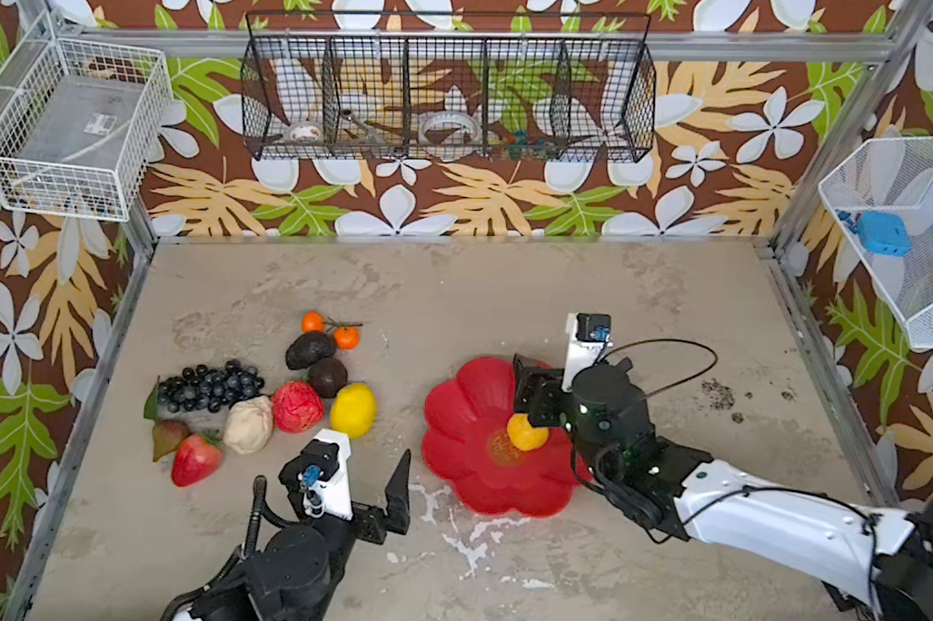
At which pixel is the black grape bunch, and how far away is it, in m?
(198, 388), 0.974 m
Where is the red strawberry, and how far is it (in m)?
(197, 458), 0.913 m
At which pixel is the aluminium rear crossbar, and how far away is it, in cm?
(114, 41), 92.8 cm
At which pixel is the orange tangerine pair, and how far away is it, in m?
(347, 335), 1.058 m
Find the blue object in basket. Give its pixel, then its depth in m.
(880, 232), 0.874 m
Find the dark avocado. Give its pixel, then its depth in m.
(302, 349), 1.021 m
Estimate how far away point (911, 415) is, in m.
0.932
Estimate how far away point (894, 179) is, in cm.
97.5
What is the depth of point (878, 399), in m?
1.001
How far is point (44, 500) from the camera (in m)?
0.960
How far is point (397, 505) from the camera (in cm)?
69.7
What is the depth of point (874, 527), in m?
0.481
